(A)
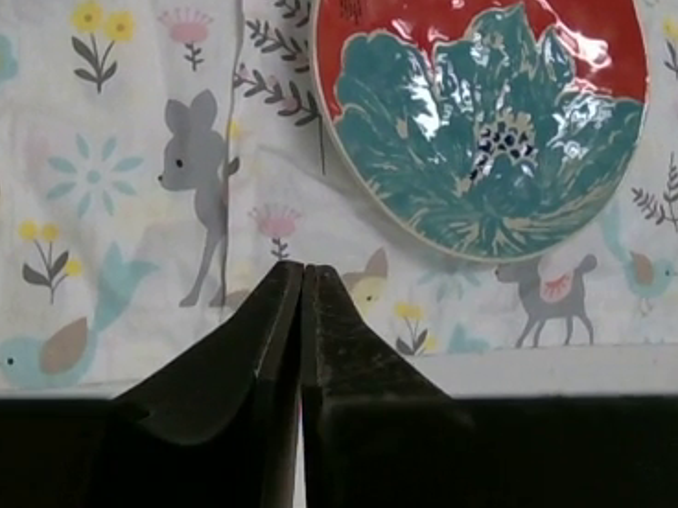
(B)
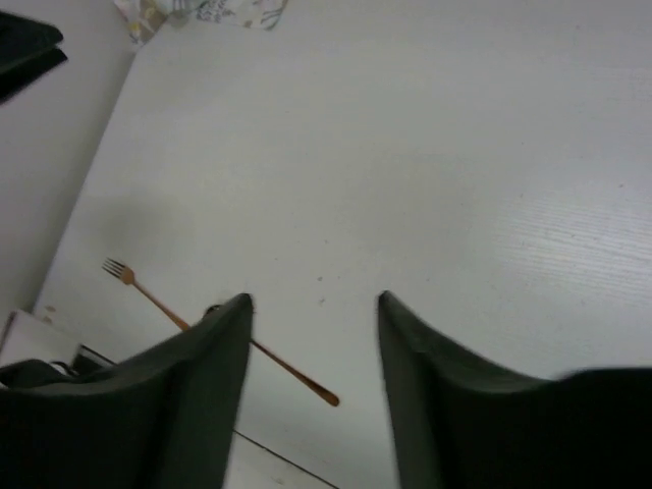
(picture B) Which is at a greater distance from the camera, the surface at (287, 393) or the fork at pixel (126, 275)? fork at pixel (126, 275)
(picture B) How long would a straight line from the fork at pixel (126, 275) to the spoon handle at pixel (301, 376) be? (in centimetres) 34.4
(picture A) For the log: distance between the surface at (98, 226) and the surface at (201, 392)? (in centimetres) 25.5
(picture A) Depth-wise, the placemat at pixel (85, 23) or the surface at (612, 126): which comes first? placemat at pixel (85, 23)
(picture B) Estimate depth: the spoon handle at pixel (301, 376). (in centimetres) 46.2
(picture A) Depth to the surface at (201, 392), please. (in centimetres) 8.2
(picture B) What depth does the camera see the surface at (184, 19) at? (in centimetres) 72.9
